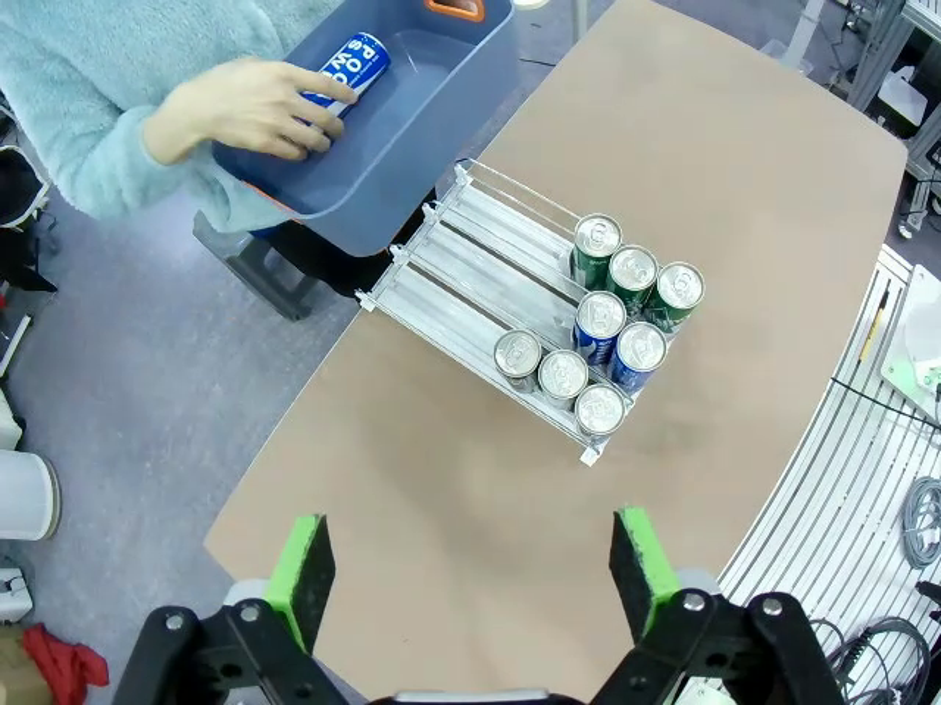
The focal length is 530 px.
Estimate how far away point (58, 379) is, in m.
1.890
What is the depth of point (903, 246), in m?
1.436
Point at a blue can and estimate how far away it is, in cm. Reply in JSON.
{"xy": [638, 359], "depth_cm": 51.1}
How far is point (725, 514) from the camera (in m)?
0.590
